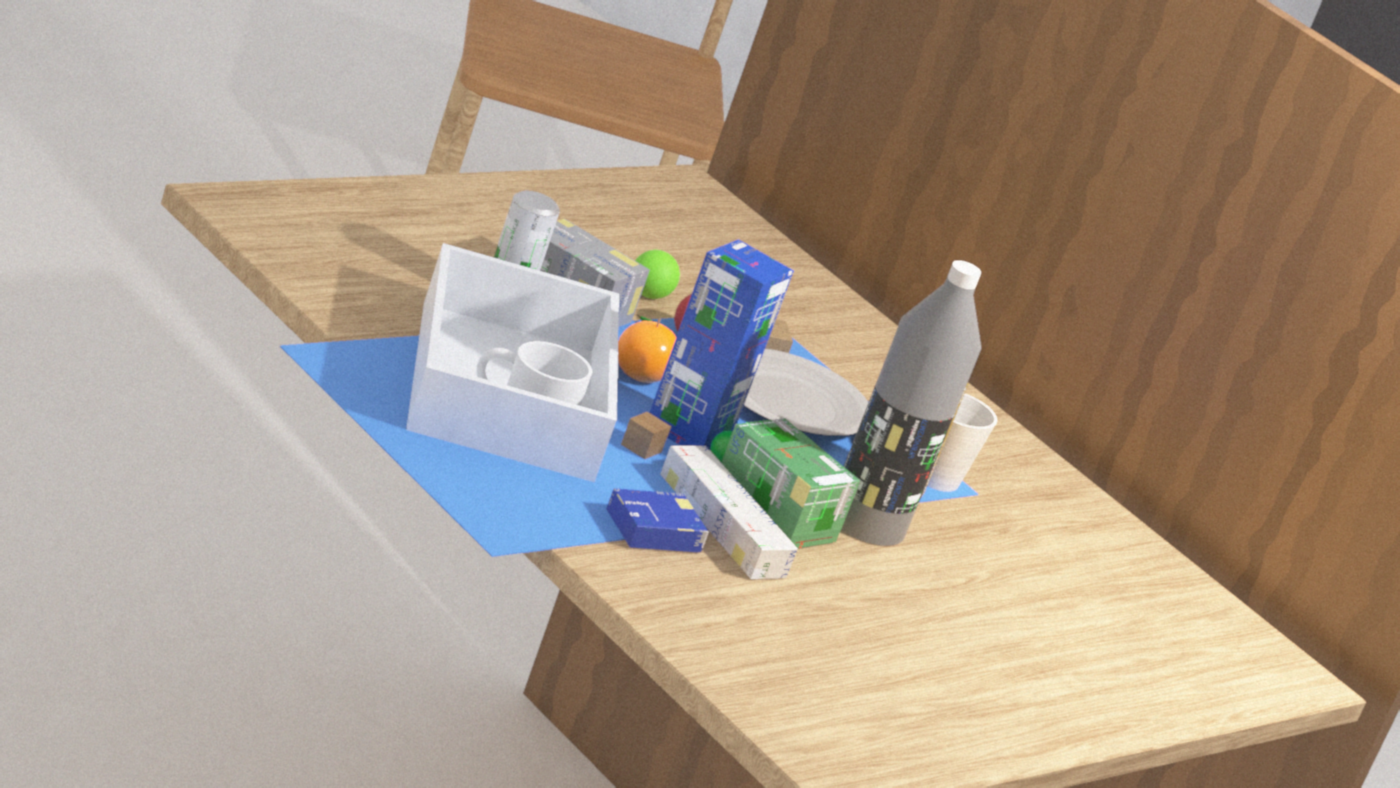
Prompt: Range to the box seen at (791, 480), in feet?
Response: Roughly 11.4 ft

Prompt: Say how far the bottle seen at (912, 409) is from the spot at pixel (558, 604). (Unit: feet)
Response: Roughly 4.1 ft

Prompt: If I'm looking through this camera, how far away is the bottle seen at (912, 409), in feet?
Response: Roughly 11.5 ft

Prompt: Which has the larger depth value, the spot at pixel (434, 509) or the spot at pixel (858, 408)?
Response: The spot at pixel (434, 509)

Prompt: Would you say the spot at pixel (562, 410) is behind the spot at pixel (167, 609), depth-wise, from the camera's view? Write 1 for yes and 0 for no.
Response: 0

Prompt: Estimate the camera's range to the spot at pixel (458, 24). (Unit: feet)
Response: Roughly 22.4 ft

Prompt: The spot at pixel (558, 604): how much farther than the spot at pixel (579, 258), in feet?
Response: Roughly 2.8 ft

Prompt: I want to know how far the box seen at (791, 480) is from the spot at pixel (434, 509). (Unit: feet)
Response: Roughly 5.5 ft

